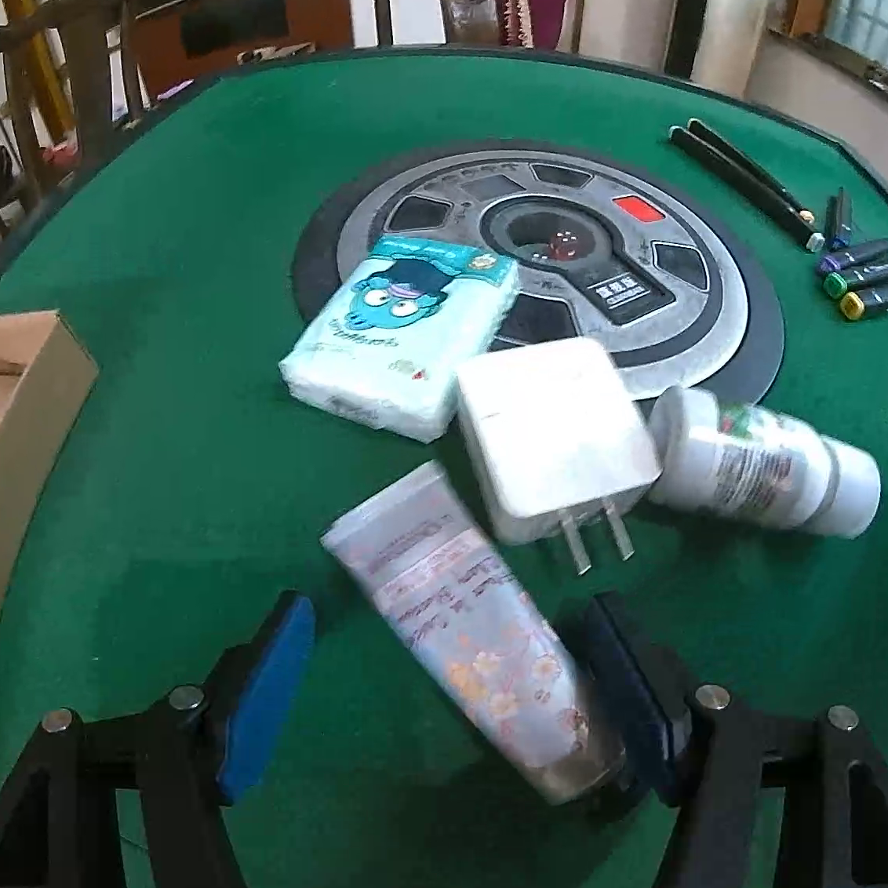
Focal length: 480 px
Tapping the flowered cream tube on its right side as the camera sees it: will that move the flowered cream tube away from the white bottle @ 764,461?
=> Yes
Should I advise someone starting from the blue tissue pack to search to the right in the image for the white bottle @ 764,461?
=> Yes
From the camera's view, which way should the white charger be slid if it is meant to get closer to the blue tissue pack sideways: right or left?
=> Left
